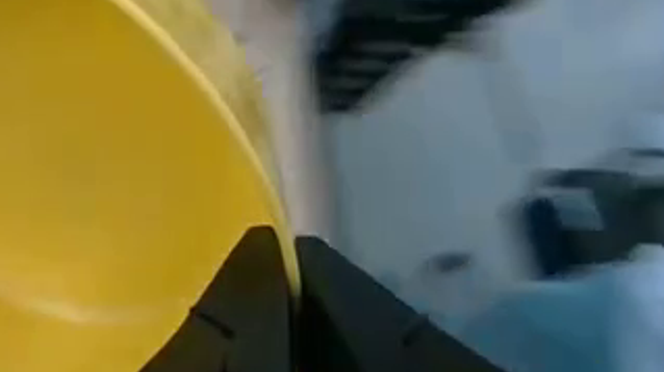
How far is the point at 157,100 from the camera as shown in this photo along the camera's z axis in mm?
134

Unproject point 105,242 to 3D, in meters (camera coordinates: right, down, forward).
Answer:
(-0.052, 0.013, 0.149)

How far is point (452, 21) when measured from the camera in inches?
44.69

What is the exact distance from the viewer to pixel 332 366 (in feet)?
0.262

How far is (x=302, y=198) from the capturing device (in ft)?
2.484

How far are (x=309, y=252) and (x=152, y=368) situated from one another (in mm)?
39

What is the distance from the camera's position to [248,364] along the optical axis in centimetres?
6.5

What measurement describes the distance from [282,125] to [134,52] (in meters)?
0.666

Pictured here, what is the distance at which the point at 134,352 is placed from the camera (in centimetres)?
14.6

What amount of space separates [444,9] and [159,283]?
3.450 feet

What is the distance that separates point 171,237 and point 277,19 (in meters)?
0.769

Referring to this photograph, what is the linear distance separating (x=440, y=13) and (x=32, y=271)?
1061 millimetres

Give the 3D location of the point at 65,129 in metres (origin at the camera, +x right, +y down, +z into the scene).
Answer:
(-0.058, -0.012, 0.139)

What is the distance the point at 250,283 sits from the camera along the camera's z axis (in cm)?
8.6

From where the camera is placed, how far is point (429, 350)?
0.235 ft

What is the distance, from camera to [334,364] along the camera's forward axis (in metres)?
0.079

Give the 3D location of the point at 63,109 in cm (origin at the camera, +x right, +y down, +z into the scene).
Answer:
(-5.7, -1.6, 13.7)

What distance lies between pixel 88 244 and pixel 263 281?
7.8 centimetres
